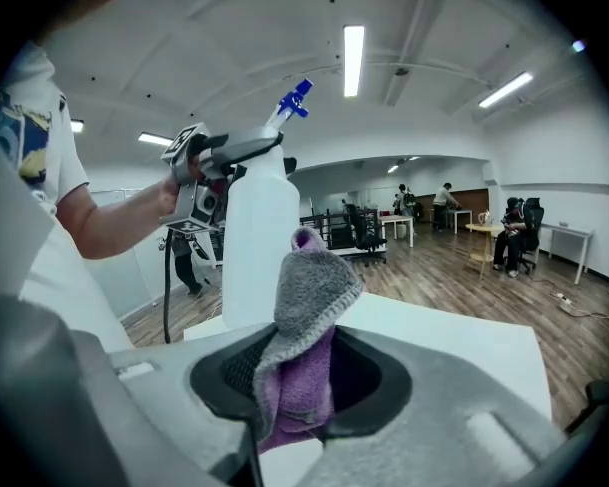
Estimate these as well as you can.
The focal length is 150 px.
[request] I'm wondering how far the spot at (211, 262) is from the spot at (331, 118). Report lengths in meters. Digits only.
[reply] 4.84
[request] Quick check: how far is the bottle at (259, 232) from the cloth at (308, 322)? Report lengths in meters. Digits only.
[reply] 0.09
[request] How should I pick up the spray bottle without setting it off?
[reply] Grip its body or neck, avoiding the trigger
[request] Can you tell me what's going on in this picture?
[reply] A gripper in the foreground holds a purple and grey cloth over a white table, while another hand-held gripper grasps a white spray bottle with a blue nozzle in a large room where other people are in the background.
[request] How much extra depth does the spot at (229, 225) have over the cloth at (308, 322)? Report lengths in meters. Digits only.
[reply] 0.07
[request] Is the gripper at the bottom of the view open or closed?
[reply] Closed around a cloth
